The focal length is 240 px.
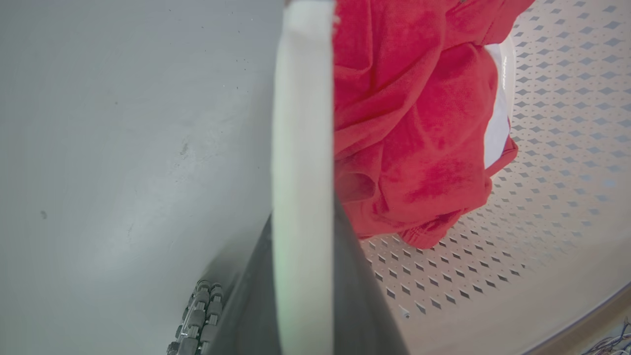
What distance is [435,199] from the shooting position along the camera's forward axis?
7.12 inches

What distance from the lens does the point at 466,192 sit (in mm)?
180

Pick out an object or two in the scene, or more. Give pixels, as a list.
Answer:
- white side handle (301, 99)

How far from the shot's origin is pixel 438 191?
179 millimetres
